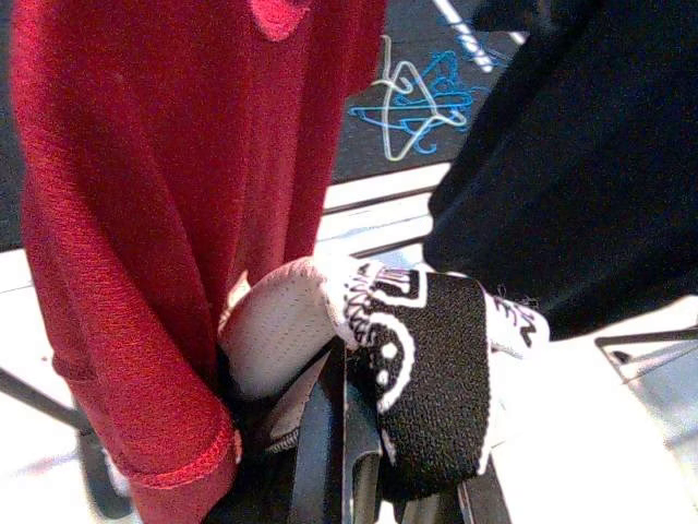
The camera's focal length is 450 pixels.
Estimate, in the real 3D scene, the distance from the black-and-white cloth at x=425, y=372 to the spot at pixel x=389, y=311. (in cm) about 1.2 centimeters
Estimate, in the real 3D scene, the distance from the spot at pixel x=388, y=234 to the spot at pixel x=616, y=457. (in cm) about 67.1 centimeters
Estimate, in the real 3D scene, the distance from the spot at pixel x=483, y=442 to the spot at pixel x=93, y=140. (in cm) about 9.4 centimeters
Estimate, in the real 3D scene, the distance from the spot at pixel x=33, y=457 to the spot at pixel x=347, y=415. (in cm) about 84.9 centimeters
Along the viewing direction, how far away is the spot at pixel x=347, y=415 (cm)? about 7.7 centimeters
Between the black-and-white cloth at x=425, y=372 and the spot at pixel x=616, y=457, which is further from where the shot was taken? the spot at pixel x=616, y=457
